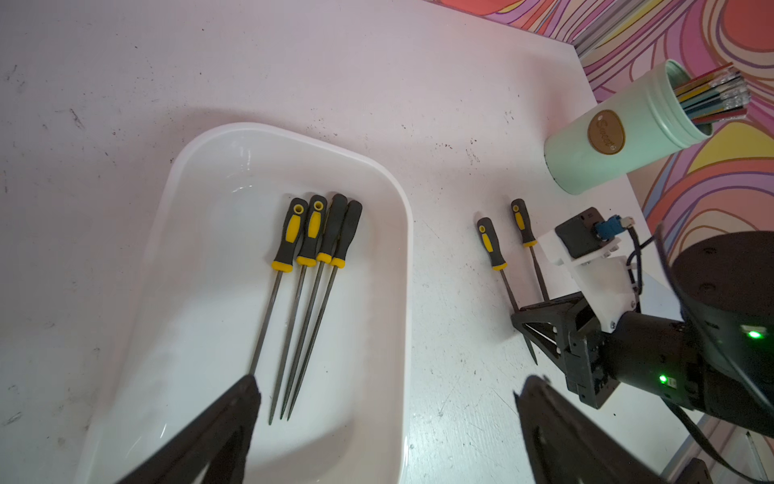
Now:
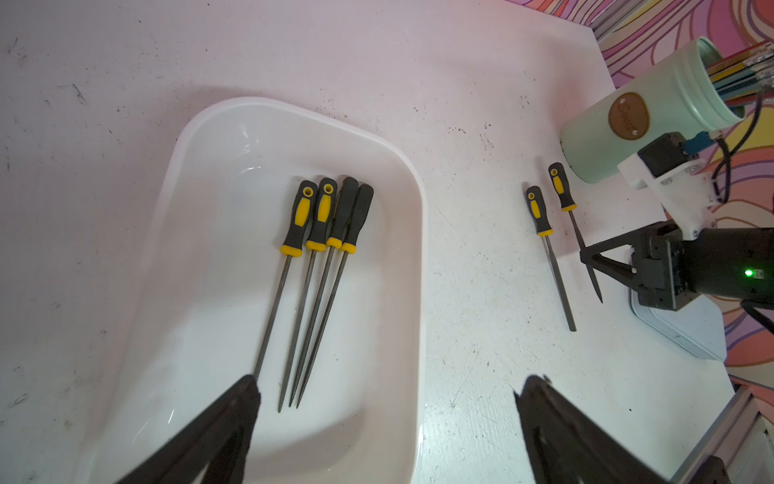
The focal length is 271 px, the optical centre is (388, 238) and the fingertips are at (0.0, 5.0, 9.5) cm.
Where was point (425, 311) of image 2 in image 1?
[411, 323]
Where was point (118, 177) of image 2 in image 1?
[114, 197]
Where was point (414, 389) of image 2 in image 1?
[400, 400]
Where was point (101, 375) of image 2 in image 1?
[95, 391]
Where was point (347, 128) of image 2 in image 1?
[336, 150]
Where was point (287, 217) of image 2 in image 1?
[278, 234]
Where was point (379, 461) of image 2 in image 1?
[368, 470]
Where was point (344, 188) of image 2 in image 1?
[333, 205]
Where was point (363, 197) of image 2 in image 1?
[352, 213]
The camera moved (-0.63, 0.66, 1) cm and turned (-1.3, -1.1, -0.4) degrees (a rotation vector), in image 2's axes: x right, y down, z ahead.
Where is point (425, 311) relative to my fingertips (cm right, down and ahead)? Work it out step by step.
Match in image 1: (411, 323)
Lens distortion: small
Without the rotation = (411, 323) rotated by (1.3, 1.1, 0.4) degrees = (416, 317)
Parallax in x = 416 − 425 = -9 px, too small to triangulate
Depth by eye ≈ 19.9 cm
Right of the camera ≈ 2.7 cm
Down from the camera ≈ 5.0 cm
Offset = (right, down, depth) − fingertips = (2.7, 5.0, 19.9) − (0.0, 5.0, 9.5) = (2.7, 0.0, 10.4) cm
Between the fingers? no
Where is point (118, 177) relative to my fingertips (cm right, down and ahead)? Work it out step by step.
Match in image 1: (114, 197)
Lens distortion: small, but non-square pixels can throw off triangulation
Depth by eye ≈ 19.1 cm
Right of the camera ≈ -19.1 cm
Down from the camera ≈ -4.0 cm
Offset = (right, down, depth) − fingertips = (-19.1, -4.0, 19.1) − (0.0, 5.0, 9.5) = (-19.1, -9.0, 9.6) cm
Between the fingers? no
